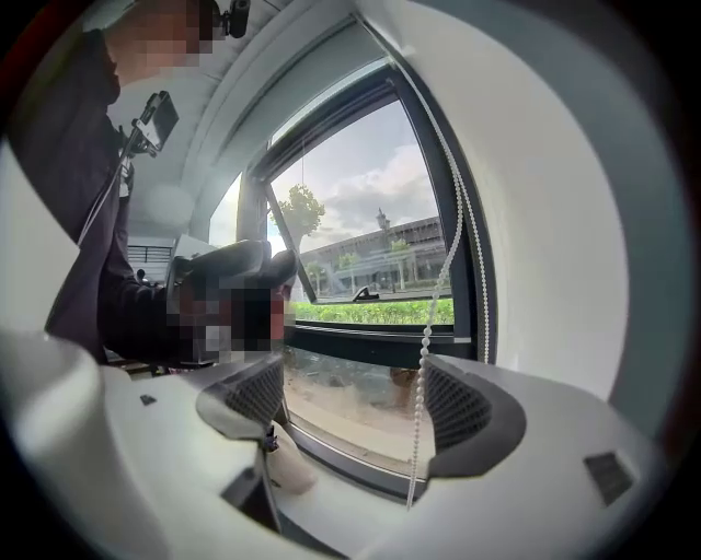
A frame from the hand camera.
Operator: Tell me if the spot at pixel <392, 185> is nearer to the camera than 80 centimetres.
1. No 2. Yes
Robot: 2
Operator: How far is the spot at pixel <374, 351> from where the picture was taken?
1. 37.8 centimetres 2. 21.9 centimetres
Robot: 1
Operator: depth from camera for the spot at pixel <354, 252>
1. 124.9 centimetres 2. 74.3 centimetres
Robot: 2
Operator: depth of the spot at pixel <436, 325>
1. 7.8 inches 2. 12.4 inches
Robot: 2
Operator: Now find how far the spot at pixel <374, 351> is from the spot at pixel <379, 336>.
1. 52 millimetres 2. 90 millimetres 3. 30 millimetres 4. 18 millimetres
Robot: 1
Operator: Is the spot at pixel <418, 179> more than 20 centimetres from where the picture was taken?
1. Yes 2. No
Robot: 1
